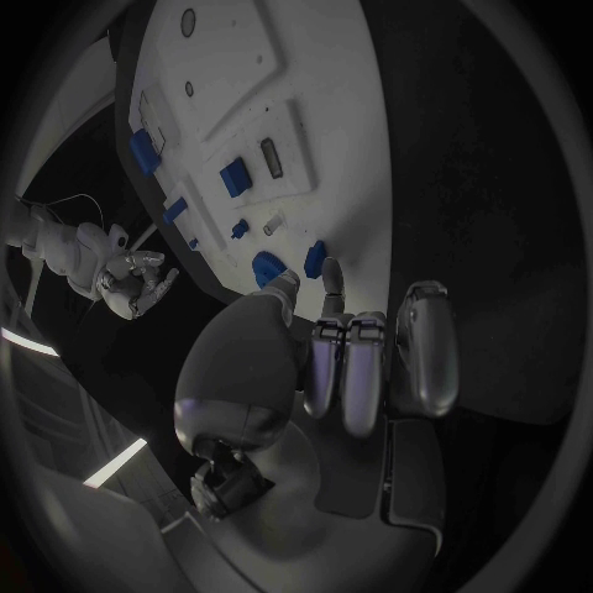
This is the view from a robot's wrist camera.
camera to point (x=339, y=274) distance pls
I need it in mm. Around 129 millimetres.
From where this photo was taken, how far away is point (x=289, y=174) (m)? Estimated at 0.108 metres.
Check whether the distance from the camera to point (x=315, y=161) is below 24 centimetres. yes
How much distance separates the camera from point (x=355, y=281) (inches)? Close to 6.0 inches.
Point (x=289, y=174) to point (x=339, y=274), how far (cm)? Roughly 7.1 centimetres.
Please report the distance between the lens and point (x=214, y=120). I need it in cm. The depth is 10.0 centimetres.
